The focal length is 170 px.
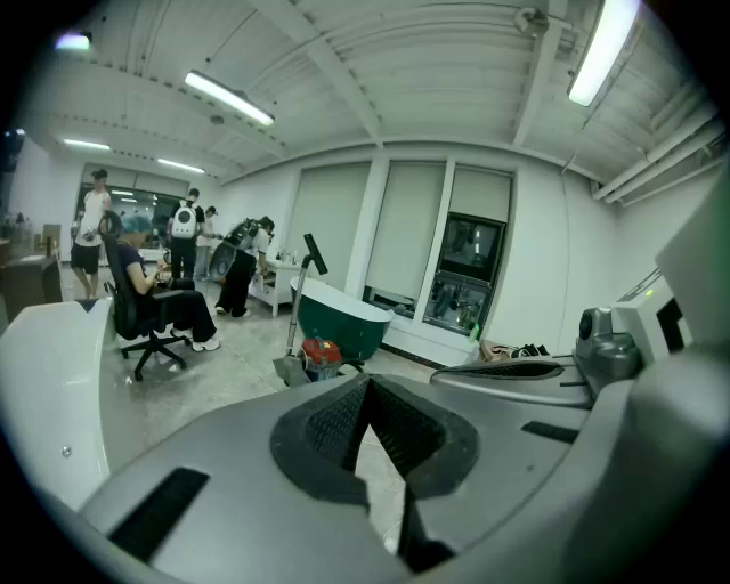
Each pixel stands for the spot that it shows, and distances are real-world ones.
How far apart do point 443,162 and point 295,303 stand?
2437 millimetres

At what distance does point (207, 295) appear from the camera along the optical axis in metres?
2.272

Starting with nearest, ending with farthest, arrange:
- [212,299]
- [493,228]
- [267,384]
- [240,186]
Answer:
[267,384] → [493,228] → [212,299] → [240,186]

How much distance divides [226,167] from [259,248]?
3.257 metres

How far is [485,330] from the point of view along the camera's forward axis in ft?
5.761

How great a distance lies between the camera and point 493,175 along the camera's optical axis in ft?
5.417

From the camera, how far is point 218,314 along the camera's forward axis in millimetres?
1885

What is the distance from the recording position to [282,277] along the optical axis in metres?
2.326

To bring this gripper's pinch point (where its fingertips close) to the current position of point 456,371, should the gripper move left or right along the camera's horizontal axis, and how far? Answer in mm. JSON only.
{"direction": "right", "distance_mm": 59}

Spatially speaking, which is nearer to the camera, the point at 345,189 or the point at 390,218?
the point at 390,218

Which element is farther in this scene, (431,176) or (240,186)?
(240,186)

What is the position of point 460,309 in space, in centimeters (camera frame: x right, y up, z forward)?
(116.4, -26.4, 200.4)

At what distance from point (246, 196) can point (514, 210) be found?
16.723 ft

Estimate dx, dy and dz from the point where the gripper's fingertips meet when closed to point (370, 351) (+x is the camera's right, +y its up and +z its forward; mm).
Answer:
(20, -631, 1686)

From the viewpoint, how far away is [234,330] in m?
1.673

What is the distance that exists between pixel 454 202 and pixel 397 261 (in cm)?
105.9

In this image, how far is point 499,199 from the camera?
166.5 cm

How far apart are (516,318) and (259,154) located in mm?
5135

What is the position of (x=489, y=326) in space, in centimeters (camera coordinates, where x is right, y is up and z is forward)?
(133.3, -41.6, 162.7)

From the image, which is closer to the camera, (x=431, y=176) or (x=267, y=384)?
(x=267, y=384)

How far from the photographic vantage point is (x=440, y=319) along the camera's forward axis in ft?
6.897

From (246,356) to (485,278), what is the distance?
2.698 metres

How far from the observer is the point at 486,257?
183.7 centimetres

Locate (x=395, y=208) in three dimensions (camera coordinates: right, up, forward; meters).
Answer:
(0.374, 1.090, 2.185)

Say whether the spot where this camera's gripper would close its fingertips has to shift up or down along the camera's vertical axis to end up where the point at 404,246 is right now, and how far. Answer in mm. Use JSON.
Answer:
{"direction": "up", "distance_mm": 596}

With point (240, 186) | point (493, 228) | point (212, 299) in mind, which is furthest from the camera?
point (240, 186)

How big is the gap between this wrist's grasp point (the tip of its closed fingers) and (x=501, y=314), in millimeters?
2051
